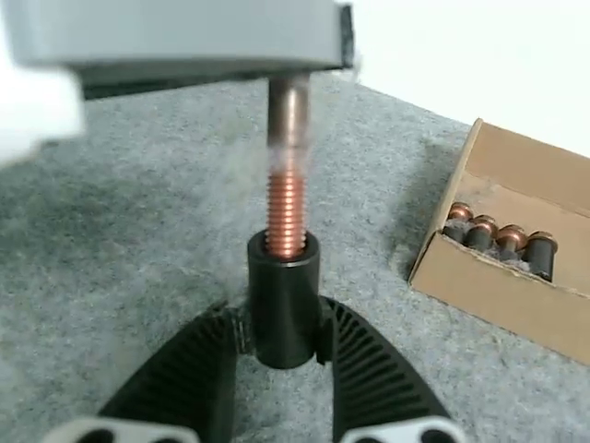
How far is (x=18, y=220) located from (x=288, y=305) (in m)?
0.217

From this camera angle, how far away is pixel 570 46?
36.0 centimetres

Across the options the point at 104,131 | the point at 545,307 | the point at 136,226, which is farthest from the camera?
the point at 104,131

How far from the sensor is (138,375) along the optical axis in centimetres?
8.6

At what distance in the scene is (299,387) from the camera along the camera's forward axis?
0.199 metres

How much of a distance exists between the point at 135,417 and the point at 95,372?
0.438ft

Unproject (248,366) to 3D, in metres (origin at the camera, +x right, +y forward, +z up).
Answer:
(-0.028, 0.203, -0.070)

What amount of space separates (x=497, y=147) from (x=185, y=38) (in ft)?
1.054

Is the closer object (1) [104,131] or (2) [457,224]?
(2) [457,224]

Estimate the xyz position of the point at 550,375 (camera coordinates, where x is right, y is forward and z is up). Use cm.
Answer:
(13.3, 22.6, -8.3)

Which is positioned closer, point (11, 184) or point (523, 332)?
point (523, 332)

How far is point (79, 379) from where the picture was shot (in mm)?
186

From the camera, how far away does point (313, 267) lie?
0.350ft

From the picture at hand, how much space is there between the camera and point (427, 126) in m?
0.415

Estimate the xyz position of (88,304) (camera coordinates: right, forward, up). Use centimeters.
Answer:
(-11.1, 21.4, -4.2)

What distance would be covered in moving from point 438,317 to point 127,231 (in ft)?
0.632

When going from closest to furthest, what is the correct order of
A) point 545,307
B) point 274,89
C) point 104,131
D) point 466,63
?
point 274,89 < point 545,307 < point 104,131 < point 466,63

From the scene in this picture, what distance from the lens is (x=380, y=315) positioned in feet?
0.780

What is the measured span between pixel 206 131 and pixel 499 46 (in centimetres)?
27.9

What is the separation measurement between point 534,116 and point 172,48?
42.2 centimetres

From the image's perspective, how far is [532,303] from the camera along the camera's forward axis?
224mm

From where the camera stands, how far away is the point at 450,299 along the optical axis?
0.817 ft

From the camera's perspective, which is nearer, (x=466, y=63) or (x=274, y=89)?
(x=274, y=89)
